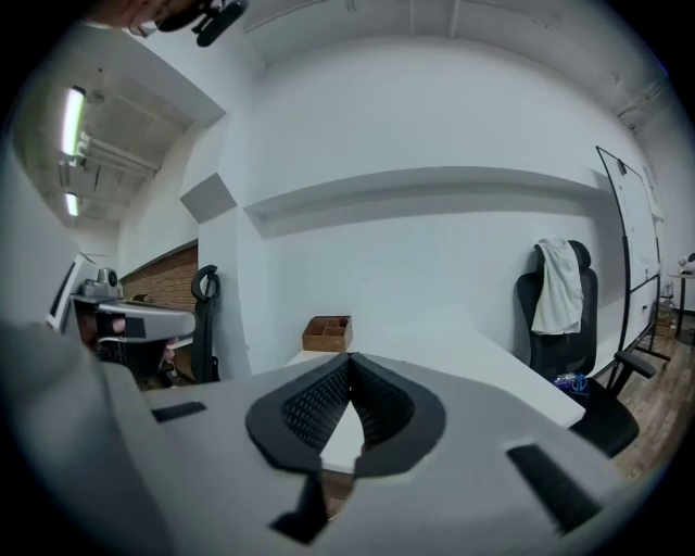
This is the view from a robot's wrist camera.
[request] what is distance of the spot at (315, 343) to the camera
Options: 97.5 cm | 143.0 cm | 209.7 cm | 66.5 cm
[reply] 66.5 cm
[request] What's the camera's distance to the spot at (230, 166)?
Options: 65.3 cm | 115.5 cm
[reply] 65.3 cm
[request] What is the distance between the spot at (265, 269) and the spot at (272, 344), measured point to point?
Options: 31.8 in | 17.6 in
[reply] 17.6 in
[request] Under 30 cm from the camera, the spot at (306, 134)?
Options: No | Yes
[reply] No
